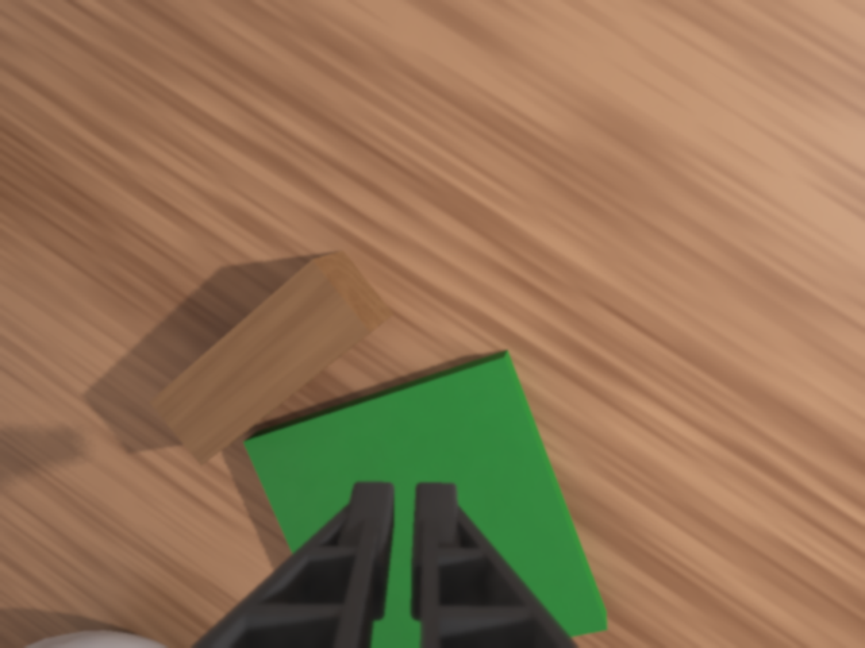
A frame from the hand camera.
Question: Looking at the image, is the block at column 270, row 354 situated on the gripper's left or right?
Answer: left

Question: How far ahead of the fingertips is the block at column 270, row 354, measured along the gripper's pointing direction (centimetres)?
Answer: 6.9 centimetres

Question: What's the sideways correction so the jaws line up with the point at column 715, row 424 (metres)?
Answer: right: 0.086 metres

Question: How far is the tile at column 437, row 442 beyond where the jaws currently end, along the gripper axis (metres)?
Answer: 0.074 metres

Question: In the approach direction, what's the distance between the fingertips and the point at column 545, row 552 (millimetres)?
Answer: 66 millimetres

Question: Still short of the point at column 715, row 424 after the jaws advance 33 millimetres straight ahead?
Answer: yes

